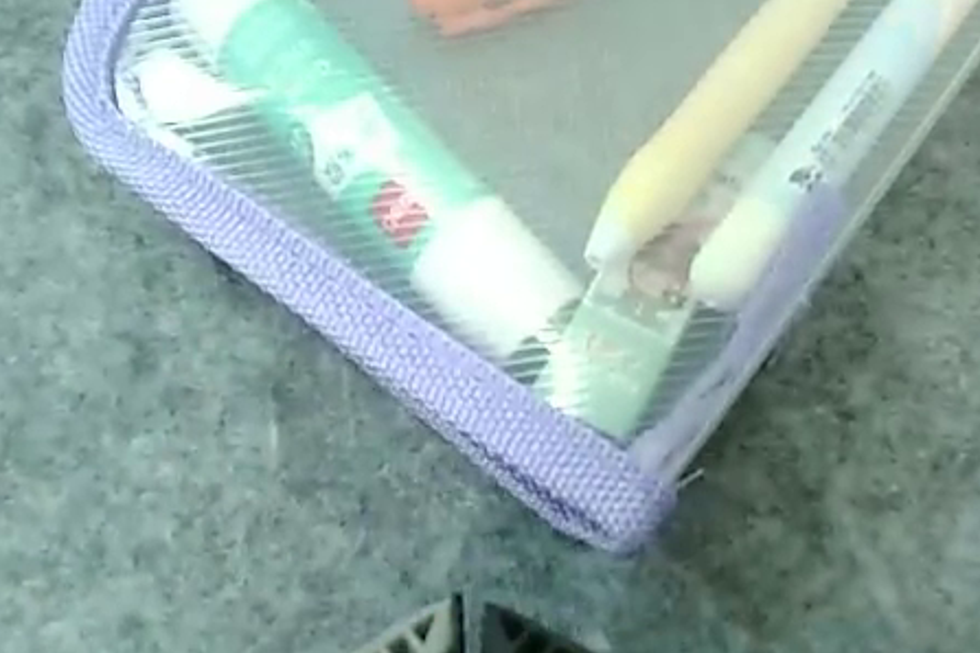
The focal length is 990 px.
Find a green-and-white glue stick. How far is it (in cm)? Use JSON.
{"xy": [492, 279], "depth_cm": 14.6}
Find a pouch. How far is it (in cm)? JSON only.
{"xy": [555, 178], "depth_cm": 17.6}
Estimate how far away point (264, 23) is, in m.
0.158
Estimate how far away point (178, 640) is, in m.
0.149
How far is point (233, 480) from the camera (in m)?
0.157
